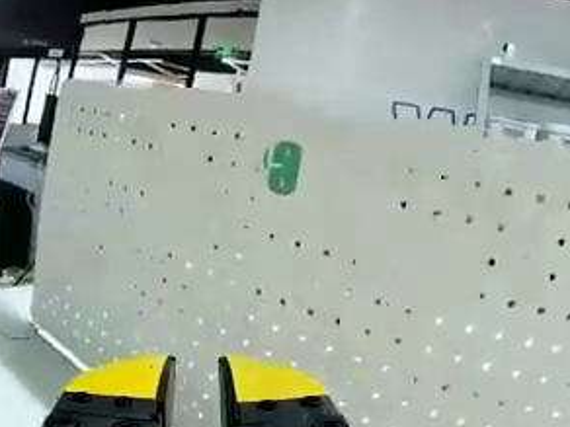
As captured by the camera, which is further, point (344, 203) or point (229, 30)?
point (229, 30)

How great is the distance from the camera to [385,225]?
12.22 inches

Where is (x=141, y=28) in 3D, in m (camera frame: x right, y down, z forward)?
(-1.643, -2.199, 4.323)

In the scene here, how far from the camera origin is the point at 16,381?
390 mm

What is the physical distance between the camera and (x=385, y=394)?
312mm

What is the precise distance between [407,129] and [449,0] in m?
2.862

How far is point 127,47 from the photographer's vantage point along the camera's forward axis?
4379 mm

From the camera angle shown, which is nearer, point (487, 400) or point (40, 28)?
point (487, 400)

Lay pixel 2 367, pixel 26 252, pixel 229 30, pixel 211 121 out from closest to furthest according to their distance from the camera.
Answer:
pixel 211 121 < pixel 2 367 < pixel 26 252 < pixel 229 30

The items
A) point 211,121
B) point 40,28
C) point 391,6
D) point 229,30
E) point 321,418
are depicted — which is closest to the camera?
point 321,418

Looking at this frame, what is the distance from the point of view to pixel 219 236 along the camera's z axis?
0.372m

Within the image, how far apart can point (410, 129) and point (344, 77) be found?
8.481 feet

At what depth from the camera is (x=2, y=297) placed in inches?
22.30

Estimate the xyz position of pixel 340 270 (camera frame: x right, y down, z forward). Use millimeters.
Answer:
(45, 45, 327)

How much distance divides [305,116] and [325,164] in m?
0.044

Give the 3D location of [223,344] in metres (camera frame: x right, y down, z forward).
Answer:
(-0.053, 0.124, 0.375)

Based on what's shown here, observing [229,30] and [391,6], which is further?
[229,30]

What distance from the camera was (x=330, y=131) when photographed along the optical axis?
32.5cm

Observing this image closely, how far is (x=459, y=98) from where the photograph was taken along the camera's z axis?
2.561 meters

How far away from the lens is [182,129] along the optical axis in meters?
0.387

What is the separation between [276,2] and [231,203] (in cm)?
295.9

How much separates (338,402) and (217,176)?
0.755 feet

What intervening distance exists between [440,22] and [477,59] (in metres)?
0.374
